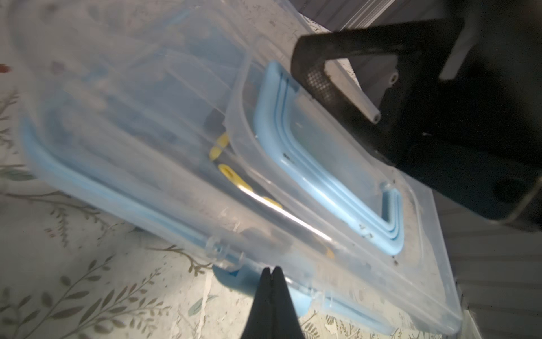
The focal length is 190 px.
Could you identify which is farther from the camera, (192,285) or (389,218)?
(192,285)

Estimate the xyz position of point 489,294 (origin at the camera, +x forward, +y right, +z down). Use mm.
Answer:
(462, 531, 284)

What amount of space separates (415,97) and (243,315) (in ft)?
0.638

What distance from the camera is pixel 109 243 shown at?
13.1cm

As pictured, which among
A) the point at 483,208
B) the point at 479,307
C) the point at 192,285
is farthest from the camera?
the point at 479,307

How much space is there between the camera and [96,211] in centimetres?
13.2

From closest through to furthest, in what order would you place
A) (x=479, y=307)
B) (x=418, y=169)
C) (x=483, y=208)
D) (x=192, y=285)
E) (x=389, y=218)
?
(x=483, y=208)
(x=418, y=169)
(x=389, y=218)
(x=192, y=285)
(x=479, y=307)

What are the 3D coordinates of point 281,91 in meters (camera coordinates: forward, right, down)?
(0.087, 0.004, -0.033)

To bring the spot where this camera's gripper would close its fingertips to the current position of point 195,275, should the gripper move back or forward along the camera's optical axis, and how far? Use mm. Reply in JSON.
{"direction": "forward", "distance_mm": 61}

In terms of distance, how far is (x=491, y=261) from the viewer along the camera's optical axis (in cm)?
45.2

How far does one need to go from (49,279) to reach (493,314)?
80.5cm

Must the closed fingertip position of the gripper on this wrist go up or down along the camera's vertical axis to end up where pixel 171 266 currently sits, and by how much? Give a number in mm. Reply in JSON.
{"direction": "down", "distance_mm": 20}

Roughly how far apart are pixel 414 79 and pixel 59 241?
8.60 inches

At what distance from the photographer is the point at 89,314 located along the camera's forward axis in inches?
4.56

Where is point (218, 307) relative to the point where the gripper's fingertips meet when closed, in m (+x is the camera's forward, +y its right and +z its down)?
(0.064, -0.043, 0.056)

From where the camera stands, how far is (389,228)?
11.3 centimetres

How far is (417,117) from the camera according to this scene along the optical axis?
3.84 inches

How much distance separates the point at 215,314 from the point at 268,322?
120 millimetres

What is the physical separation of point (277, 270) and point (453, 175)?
8.4 cm

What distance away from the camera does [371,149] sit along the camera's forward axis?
0.326 ft

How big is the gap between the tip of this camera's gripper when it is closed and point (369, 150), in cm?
8.1

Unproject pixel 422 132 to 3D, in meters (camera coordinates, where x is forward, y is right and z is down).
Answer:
(0.100, 0.079, -0.018)

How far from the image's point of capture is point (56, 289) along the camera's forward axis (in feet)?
0.366

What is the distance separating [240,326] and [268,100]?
0.573 ft

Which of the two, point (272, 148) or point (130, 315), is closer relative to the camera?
point (272, 148)

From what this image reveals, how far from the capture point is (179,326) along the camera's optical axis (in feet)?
0.455
